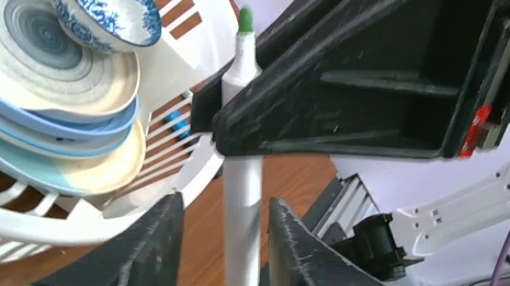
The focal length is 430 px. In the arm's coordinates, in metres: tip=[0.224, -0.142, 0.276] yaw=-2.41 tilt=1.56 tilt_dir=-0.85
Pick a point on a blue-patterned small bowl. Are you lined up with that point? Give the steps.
Blue-patterned small bowl: pixel (106, 10)
Where the gripper would land, going straight down: (223, 202)
Offset right in the picture ≈ -0.007 m
Offset up in the picture ≈ 0.313 m
Picture right, in the arm's axes = (cos(yaw), sin(yaw)) = (cos(-2.41), sin(-2.41)) = (-0.744, -0.668)
Picture up, in the arm's axes = (-sin(yaw), cos(yaw)) = (0.668, -0.744)
Move = offset right × picture right + offset up × picture up = -0.007 × (-0.744, -0.668) + 0.313 × (0.668, -0.744) = (0.214, -0.228) m
New position = tip + move = (0.224, -0.142) + (0.214, -0.228) = (0.438, -0.370) m
Distance to move = √(0.214² + (-0.228)²) = 0.313 m
Lined up (within 0.02 m)? 0.313 ≥ 0.02, so no
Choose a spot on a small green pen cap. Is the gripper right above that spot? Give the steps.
Small green pen cap: pixel (241, 30)
Where the gripper would land, going straight down: (223, 202)
Offset right in the picture ≈ -0.035 m, ignoring height (the point only appears right of the landing spot because of the viewpoint)
Offset up in the picture ≈ 0.019 m
Picture right, in the arm's axes = (cos(yaw), sin(yaw)) = (cos(-2.41), sin(-2.41)) = (-0.744, -0.668)
Picture up, in the arm's axes = (-sin(yaw), cos(yaw)) = (0.668, -0.744)
Move = offset right × picture right + offset up × picture up = -0.035 × (-0.744, -0.668) + 0.019 × (0.668, -0.744) = (0.039, 0.009) m
New position = tip + move = (0.224, -0.142) + (0.039, 0.009) = (0.263, -0.133) m
Distance to move = √(0.039² + 0.009²) = 0.040 m
Lined up (within 0.02 m)? 0.040 ≥ 0.02, so no
